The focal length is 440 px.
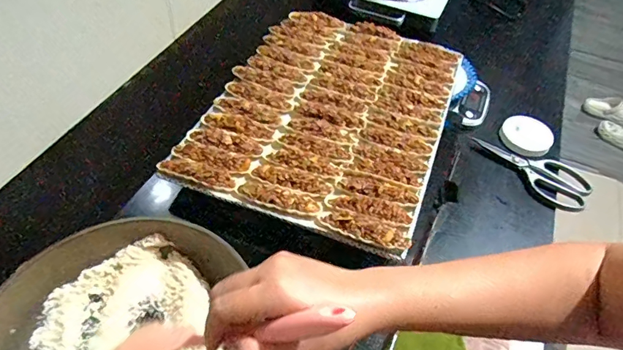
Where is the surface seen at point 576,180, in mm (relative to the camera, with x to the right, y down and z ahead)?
(449, 9, 736)

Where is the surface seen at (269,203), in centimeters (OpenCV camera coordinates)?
(-4.9, 3.4, 51.6)

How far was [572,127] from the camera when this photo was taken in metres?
2.154

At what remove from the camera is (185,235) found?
459 millimetres

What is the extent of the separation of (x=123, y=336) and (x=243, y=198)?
19.2 centimetres

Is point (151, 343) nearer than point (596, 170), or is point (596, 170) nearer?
point (151, 343)

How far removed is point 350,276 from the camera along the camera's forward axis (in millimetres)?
340

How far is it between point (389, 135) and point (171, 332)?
37.1 cm

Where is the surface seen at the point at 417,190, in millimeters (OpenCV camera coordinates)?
(134, 20, 550)

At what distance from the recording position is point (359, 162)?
0.570 m

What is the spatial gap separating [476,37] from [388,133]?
3.835 feet

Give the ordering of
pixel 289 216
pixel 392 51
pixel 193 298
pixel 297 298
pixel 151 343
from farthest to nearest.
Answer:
1. pixel 392 51
2. pixel 289 216
3. pixel 193 298
4. pixel 151 343
5. pixel 297 298

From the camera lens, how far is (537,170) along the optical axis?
743 mm

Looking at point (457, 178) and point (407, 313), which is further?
point (457, 178)

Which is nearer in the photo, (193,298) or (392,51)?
(193,298)

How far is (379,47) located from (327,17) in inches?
4.98

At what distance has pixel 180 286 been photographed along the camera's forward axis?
0.449 m

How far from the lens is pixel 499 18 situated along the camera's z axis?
4.474 feet

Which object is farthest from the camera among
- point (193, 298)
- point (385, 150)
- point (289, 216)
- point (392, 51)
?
point (392, 51)

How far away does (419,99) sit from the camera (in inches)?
25.96

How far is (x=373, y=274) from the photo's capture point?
0.348 meters

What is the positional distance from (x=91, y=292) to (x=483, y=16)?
1360 millimetres

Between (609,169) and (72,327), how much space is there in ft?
7.265
